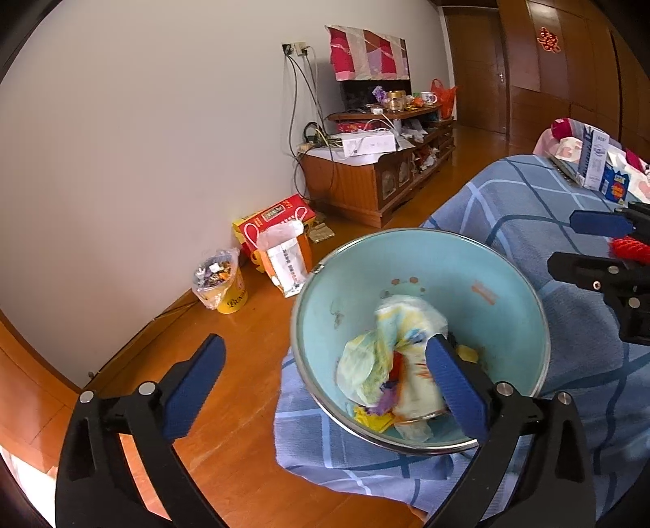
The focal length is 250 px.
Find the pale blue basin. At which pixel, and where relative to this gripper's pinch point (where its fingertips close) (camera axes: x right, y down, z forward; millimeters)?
[507, 280], offset (180, -22, 70)

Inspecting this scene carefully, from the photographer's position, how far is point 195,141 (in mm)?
886

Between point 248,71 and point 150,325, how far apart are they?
4.304 ft

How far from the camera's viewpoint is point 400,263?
289 mm

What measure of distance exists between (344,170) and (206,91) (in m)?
0.78

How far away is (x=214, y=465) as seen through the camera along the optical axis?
1.823 ft

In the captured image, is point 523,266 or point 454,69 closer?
point 523,266

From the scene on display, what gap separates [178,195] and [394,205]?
1107 millimetres

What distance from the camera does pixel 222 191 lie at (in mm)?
1077

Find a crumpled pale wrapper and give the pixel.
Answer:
[389, 358]

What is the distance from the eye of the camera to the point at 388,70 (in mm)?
1312

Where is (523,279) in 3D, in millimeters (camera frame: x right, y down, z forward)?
(182, 11, 180)

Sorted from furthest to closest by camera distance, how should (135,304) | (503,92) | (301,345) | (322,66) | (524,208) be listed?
(503,92)
(322,66)
(135,304)
(524,208)
(301,345)

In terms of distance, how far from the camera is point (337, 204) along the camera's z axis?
4.516ft

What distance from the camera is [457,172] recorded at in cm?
174.2

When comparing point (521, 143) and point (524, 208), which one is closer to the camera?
point (524, 208)

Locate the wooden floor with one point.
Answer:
(228, 365)

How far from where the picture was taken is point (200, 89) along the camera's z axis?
78.8 centimetres

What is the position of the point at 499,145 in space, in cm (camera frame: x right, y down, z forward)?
(216.9, -152.7, 231.5)

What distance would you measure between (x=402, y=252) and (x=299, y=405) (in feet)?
0.89
